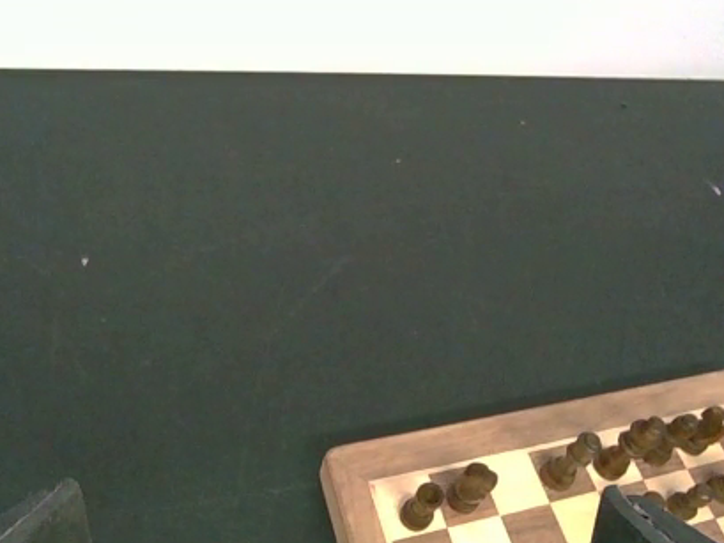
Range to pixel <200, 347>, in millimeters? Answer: 423 mm
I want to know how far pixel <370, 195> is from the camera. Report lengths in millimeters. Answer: 529 mm
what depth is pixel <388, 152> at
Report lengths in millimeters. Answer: 564 mm
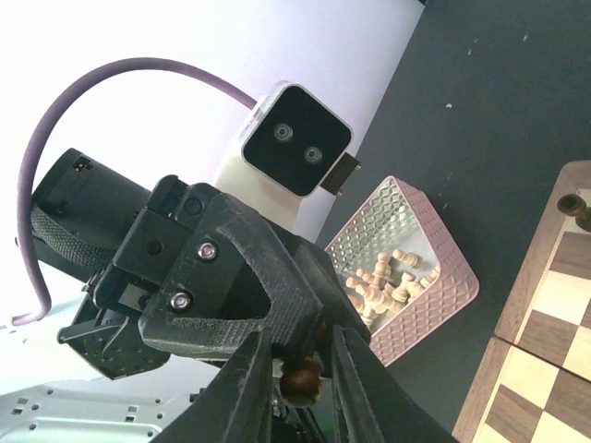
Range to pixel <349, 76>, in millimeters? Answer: 710 mm
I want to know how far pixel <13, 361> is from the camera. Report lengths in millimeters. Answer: 280 mm
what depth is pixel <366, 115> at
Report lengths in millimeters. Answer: 735 mm
